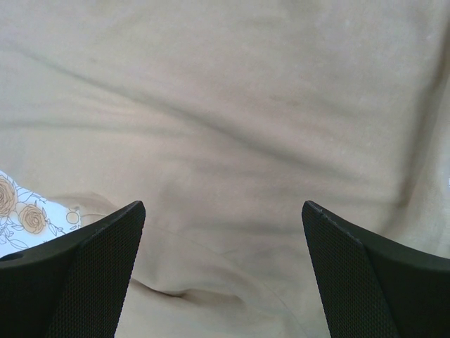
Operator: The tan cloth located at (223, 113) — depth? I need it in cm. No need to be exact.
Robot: 20
